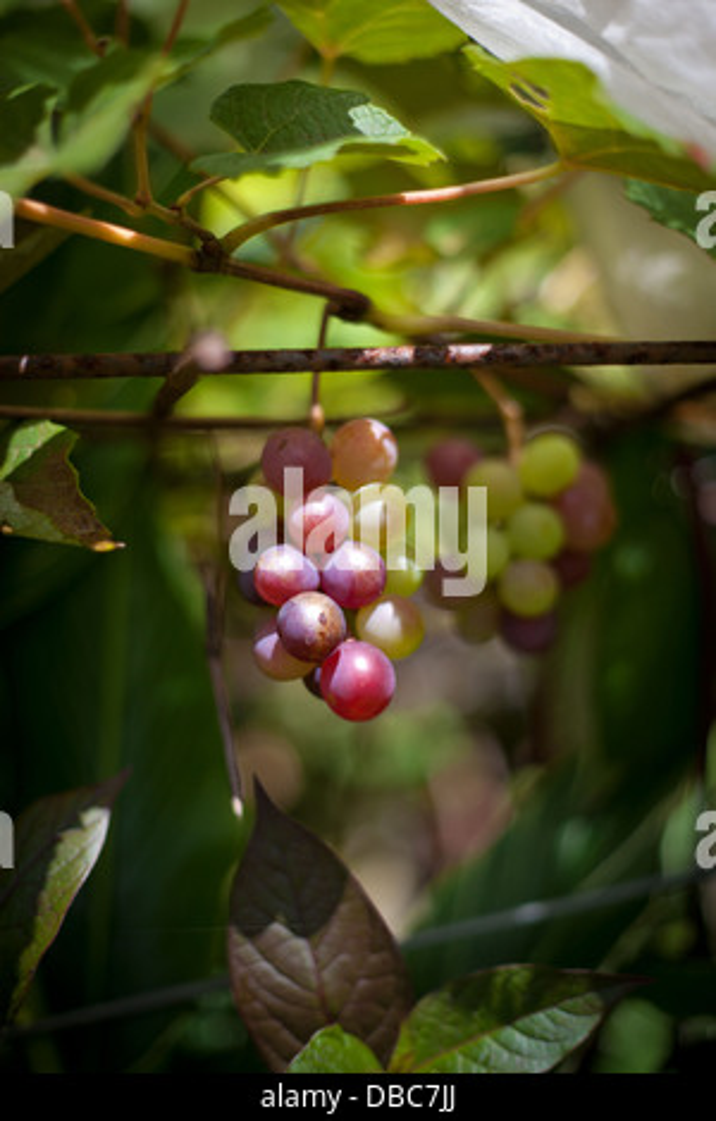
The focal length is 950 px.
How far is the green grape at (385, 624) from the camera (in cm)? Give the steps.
Edge pixels: (355, 628), (424, 628)
True size ≈ 2.5 cm
Size in pixels = 424 − 355 = 69 px
Depth = focal length × true size / size in pixels = 950 × 2.5 / 69 = 34.4 cm
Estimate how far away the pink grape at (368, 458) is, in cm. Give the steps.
Edge pixels: (356, 419), (356, 490)
True size ≈ 2.6 cm
Size in pixels = 490 − 419 = 71 px
Depth = focal length × true size / size in pixels = 950 × 2.6 / 71 = 34.8 cm
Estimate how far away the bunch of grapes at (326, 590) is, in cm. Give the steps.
Edge pixels: (303, 428), (347, 721)
True size ≈ 10.2 cm
Size in pixels = √((347 − 303)² + (721 − 428)²) = 296 px
Depth = focal length × true size / size in pixels = 950 × 10.2 / 296 = 32.7 cm
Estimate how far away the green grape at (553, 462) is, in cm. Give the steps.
Edge pixels: (549, 432), (549, 499)
True size ≈ 3.2 cm
Size in pixels = 499 − 432 = 67 px
Depth = focal length × true size / size in pixels = 950 × 3.2 / 67 = 45.4 cm
